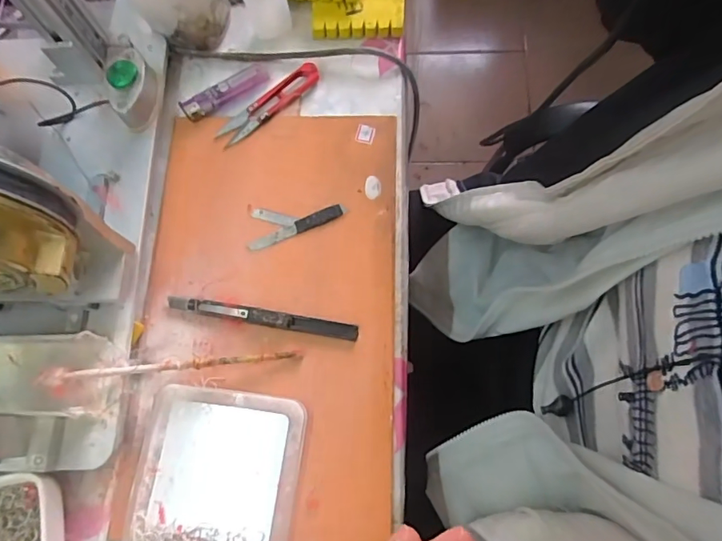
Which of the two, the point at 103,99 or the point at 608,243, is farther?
the point at 103,99

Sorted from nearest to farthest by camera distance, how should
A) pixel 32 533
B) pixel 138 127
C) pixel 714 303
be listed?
pixel 714 303 < pixel 32 533 < pixel 138 127

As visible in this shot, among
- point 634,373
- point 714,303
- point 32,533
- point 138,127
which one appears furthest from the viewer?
point 138,127

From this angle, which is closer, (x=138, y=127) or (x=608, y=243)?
(x=608, y=243)

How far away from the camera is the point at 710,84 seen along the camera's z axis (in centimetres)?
23.2

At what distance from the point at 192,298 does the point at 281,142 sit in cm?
14.4

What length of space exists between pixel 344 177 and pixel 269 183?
60mm

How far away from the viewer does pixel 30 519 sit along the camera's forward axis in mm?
325

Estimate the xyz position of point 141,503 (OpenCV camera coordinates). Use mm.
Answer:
(-147, 156, 333)

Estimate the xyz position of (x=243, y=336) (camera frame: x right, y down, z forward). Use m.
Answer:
(-0.086, 0.049, 0.366)

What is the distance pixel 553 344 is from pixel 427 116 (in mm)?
935

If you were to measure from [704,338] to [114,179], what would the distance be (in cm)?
39.7

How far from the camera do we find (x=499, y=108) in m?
1.193

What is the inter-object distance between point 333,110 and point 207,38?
0.128 metres

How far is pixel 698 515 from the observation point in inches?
8.39

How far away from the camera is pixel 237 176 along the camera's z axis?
0.404 metres

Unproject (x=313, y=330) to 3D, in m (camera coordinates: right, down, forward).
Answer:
(-0.035, 0.043, 0.362)

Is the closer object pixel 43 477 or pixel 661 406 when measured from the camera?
pixel 661 406

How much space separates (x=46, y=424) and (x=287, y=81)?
0.313 m

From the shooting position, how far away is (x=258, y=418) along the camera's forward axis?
34.5cm

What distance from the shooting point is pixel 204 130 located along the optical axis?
1.388 ft

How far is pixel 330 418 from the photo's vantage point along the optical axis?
0.343 m

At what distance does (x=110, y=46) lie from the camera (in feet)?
1.387
